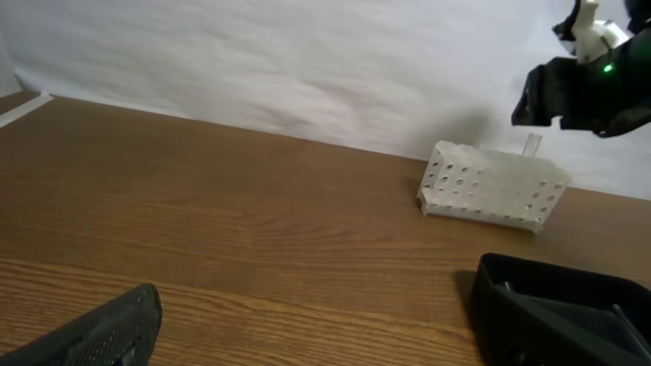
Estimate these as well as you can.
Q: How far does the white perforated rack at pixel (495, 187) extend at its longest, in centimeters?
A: 18.7cm
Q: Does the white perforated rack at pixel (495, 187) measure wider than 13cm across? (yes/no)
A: no
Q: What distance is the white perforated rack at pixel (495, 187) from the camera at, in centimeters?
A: 46.0cm
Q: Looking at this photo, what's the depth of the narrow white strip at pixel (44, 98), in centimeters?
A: 61.7cm
